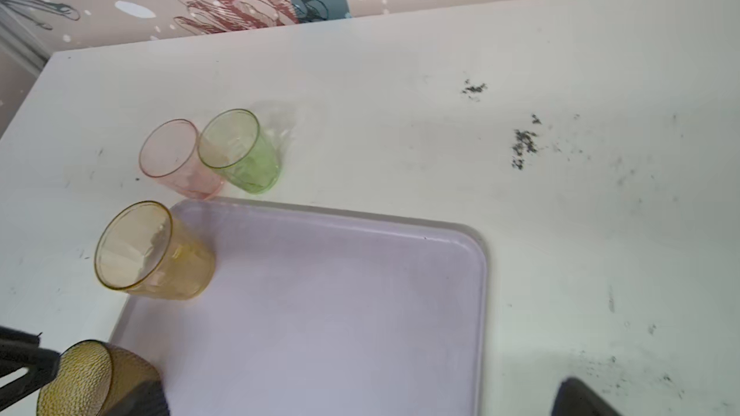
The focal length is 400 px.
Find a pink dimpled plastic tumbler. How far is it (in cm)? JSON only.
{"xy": [169, 153], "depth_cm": 48.4}
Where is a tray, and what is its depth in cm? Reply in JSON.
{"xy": [317, 362], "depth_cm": 37.2}
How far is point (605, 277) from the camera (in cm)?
34.9
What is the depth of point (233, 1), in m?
0.622
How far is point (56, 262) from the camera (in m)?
0.512
